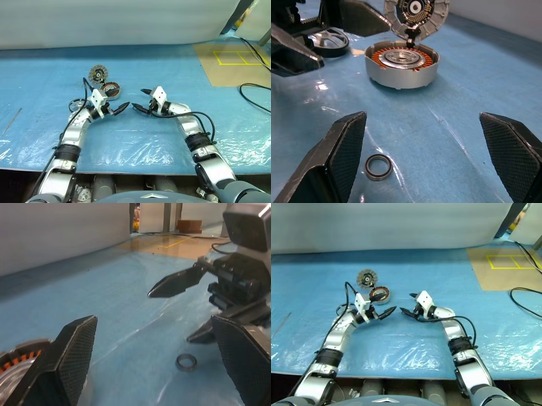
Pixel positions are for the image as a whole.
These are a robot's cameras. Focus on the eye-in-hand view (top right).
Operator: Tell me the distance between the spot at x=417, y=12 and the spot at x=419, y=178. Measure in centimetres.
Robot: ~21 centimeters
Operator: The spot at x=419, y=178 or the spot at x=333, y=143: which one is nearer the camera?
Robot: The spot at x=333, y=143
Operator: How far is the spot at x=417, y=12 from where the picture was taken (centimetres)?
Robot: ~22 centimeters
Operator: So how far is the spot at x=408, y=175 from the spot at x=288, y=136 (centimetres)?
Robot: ~11 centimeters
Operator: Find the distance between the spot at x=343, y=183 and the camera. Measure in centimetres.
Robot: ~7 centimeters
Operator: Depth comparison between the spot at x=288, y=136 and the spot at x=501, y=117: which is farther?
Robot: The spot at x=288, y=136
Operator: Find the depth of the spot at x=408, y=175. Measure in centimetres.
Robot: ~13 centimeters
